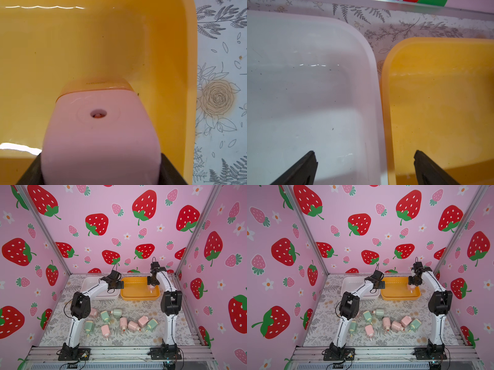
Question: the point at (83, 33) vs the point at (213, 117), which is further away
Tell me briefly.
Answer: The point at (213, 117) is further.

Question: What's farther from the viewpoint: the point at (10, 82) or the point at (235, 131)? Tell me briefly.
Answer: The point at (235, 131), it's more distant.

Question: Which sits further from the lens, the point at (1, 178) or the point at (133, 3)? Tell me briefly.
Answer: Farther: the point at (1, 178)

Question: If you stretched a string from the point at (33, 112) straight to the point at (133, 3), how long would it be? Tell me briefly.
Answer: 16.6 centimeters

